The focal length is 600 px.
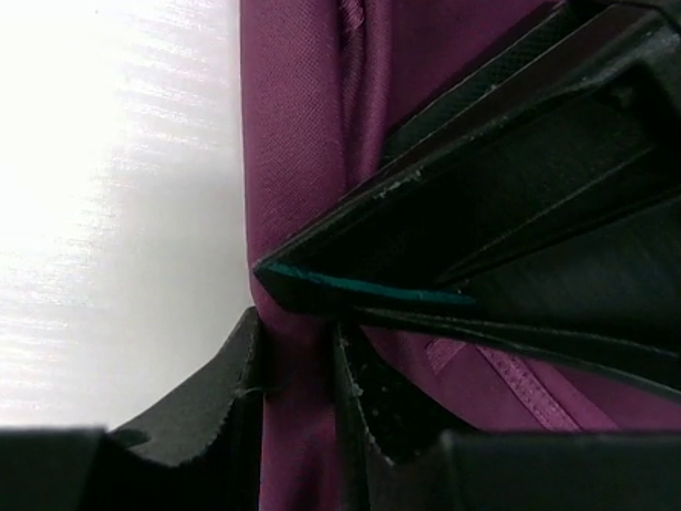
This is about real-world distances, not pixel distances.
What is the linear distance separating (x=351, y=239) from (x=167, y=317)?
59mm

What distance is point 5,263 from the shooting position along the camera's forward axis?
132mm

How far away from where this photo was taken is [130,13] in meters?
0.124

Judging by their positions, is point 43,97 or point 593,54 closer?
point 593,54

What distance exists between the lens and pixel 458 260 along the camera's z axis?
11.0 cm

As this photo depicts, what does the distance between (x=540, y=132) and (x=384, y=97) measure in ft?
0.155

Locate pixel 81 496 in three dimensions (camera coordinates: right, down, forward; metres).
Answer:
(-0.014, 0.013, 0.031)

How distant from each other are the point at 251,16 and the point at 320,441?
0.326ft

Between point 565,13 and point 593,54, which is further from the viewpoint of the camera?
point 565,13

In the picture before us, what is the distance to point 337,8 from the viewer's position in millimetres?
129

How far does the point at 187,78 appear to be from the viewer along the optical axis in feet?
0.429

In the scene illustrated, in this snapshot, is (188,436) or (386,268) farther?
(386,268)

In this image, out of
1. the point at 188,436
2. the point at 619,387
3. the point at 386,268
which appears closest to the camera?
the point at 188,436

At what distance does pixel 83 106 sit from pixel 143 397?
7.3 centimetres

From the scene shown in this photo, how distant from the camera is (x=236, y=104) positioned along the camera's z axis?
135 millimetres

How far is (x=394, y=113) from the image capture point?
14.2 cm

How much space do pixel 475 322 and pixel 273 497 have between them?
0.074m

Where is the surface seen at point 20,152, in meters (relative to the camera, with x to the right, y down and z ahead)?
(-0.070, -0.023, 0.126)

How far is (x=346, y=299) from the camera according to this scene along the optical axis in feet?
0.384

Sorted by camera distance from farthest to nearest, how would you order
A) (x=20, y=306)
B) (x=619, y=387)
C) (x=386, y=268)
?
(x=619, y=387) → (x=20, y=306) → (x=386, y=268)

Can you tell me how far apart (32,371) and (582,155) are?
12.9cm

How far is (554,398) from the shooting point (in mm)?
182

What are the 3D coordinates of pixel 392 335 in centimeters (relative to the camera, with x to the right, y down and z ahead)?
(1.3, 2.1, 15.7)
